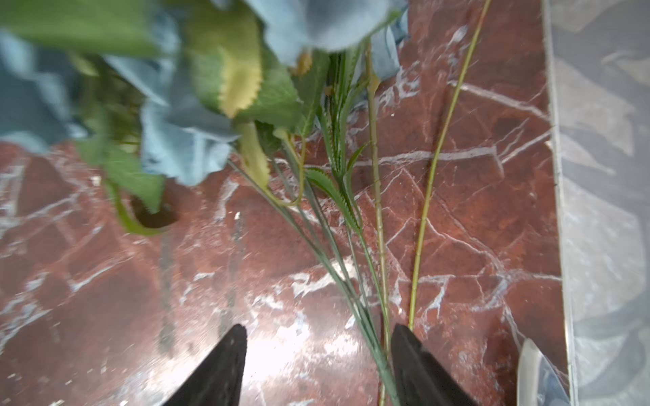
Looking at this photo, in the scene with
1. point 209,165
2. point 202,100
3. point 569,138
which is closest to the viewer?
point 202,100

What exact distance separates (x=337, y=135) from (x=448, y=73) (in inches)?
3.78

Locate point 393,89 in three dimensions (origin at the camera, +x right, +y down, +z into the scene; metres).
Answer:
(0.056, -0.079, 0.169)

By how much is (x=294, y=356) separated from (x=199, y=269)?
0.10 metres

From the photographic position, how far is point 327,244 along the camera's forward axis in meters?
0.17

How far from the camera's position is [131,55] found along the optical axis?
6.1 cm

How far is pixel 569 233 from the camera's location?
0.19m

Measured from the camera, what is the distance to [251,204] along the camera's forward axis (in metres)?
0.17

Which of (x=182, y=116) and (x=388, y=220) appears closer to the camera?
(x=182, y=116)

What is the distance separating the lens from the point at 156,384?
0.17 m

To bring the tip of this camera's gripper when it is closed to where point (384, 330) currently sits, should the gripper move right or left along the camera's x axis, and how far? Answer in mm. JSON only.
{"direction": "right", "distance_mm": 52}

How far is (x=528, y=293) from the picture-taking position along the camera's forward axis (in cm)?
18.2

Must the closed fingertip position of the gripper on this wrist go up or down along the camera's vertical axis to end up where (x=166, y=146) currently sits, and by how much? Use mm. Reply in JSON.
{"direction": "up", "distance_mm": 71}

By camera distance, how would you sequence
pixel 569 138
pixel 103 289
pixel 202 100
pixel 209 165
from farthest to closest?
pixel 569 138 > pixel 103 289 > pixel 209 165 > pixel 202 100

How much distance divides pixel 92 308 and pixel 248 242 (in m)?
0.12

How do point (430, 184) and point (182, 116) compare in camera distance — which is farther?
point (430, 184)

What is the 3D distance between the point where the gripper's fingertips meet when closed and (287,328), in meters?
0.09

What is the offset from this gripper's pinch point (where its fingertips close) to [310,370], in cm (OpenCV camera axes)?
(-0.6, 7.0, 8.2)

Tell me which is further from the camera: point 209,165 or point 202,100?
point 209,165

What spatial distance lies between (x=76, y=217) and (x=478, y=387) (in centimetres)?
33.2

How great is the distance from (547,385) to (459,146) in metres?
0.17

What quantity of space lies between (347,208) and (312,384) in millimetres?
131

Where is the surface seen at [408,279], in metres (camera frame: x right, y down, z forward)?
(0.071, 0.055, 0.177)

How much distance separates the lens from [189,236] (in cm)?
16.9

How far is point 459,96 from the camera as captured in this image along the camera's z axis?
17.2 cm

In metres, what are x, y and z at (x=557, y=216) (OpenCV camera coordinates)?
(0.190, 0.009, 0.180)

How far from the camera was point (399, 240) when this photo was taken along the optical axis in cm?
17.5
